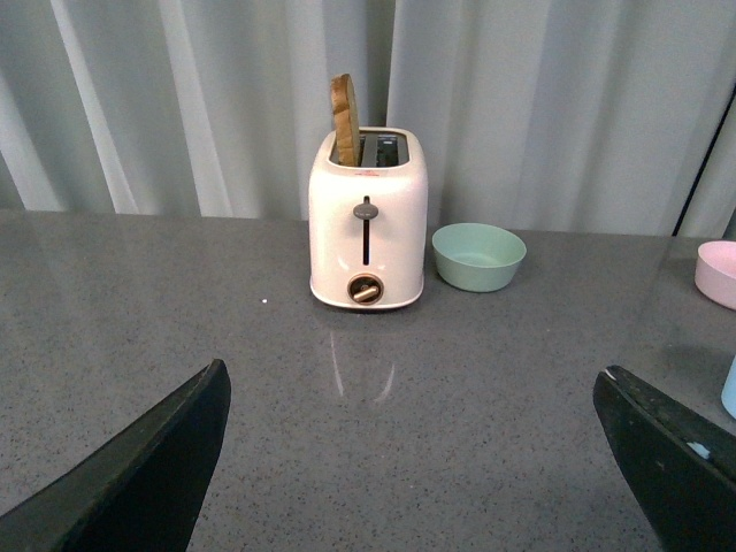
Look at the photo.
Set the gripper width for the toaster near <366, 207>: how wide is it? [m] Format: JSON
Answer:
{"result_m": 0.123}
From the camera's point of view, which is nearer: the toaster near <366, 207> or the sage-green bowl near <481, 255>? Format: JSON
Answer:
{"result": "toaster"}
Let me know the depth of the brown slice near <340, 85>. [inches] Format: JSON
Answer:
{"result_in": 19.1}
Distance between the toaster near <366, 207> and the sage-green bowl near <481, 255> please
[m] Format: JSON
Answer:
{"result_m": 0.268}
